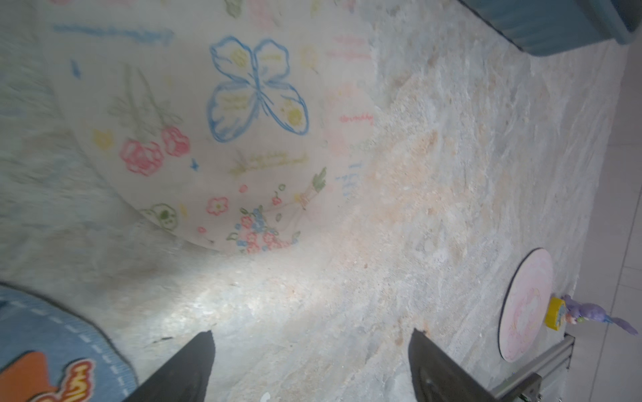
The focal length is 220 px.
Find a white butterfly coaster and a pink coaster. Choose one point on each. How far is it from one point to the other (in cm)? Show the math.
White butterfly coaster: pixel (243, 121), depth ≈ 12.4 cm
Pink coaster: pixel (526, 306), depth ≈ 35.7 cm
Gap across the image ≈ 42.3 cm
Depth gap = 35.7 − 12.4 = 23.3 cm
Distance = √(gap across the image² + depth gap²) = √(42.3² + 23.3²) = 48.3 cm
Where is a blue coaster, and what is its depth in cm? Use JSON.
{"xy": [52, 341], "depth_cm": 10.0}
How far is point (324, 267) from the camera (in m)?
0.164
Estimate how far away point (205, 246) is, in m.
0.124
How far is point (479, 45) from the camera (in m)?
0.211
